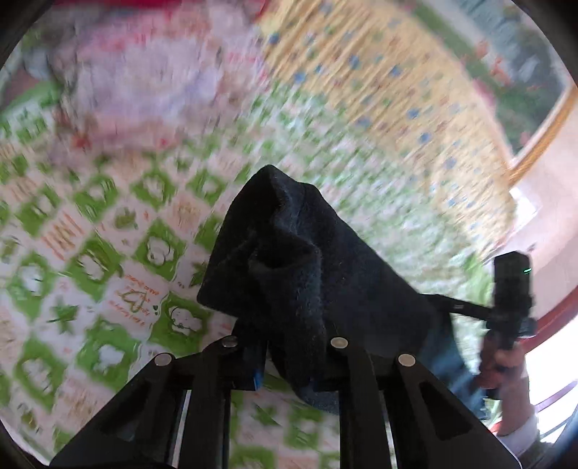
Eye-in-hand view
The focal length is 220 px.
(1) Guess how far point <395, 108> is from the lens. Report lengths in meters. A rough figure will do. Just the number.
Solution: 0.43
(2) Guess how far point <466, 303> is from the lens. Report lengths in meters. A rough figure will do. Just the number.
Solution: 0.20
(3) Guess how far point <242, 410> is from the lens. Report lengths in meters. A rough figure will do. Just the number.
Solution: 0.12
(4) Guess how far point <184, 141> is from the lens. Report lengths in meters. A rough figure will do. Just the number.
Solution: 0.22
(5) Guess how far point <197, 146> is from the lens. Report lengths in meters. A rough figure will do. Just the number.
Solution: 0.23
